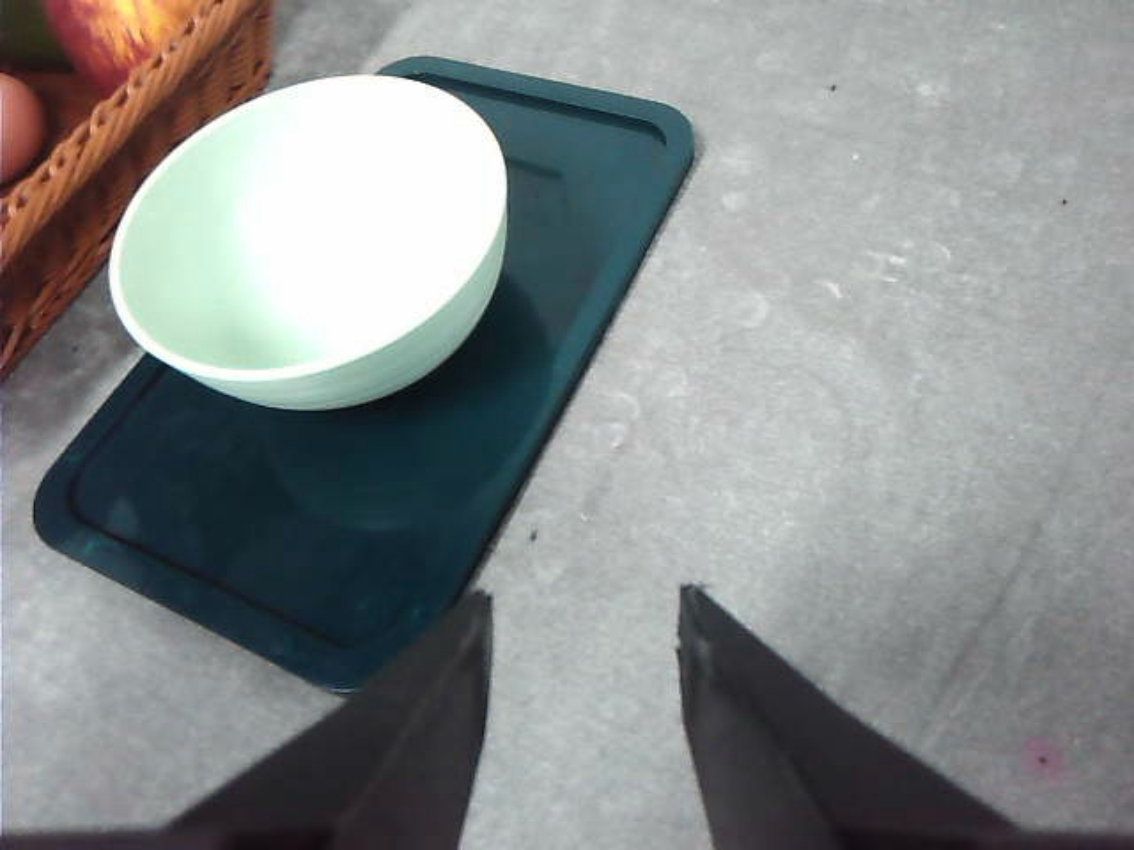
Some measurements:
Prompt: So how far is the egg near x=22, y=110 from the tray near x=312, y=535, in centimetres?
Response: 26.3 centimetres

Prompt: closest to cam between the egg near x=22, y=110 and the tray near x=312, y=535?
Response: the tray

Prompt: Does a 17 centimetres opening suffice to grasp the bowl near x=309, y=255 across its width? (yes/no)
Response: yes

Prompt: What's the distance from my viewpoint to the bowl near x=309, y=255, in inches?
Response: 12.4 inches

